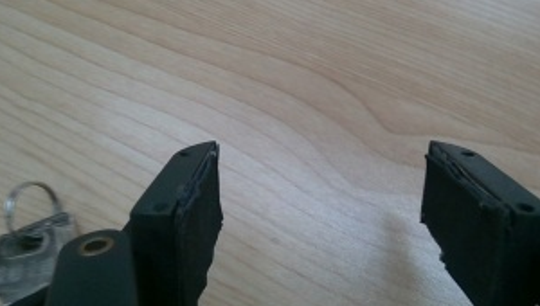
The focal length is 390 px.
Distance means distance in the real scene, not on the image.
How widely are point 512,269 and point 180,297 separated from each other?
0.06m

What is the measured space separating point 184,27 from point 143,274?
0.13m

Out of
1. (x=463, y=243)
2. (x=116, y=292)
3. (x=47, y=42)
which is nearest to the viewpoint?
(x=116, y=292)

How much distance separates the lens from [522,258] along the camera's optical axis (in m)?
0.07

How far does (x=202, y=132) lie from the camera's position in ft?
0.49

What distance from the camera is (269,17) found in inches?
6.67

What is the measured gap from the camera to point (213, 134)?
149 millimetres

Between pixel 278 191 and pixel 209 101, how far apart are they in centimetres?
4.6

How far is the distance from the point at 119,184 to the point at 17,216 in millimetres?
38

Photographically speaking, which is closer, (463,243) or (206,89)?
(463,243)

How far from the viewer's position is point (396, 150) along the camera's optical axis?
0.14 metres

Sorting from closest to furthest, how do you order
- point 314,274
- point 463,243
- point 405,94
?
point 463,243 < point 314,274 < point 405,94

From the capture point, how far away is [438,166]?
90mm

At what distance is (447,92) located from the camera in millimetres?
145

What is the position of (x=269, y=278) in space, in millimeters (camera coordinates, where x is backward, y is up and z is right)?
(-126, -40, 0)

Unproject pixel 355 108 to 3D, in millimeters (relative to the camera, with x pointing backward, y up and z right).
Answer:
(-146, 17, 32)

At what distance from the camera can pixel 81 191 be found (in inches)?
5.72

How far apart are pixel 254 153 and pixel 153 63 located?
0.200 feet

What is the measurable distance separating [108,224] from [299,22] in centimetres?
10.9

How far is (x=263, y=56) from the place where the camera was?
0.527 feet

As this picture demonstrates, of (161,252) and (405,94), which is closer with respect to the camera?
(161,252)

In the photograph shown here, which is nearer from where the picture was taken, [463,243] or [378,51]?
[463,243]

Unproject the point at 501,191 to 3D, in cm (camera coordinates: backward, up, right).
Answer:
(-7.3, -0.7, 4.4)
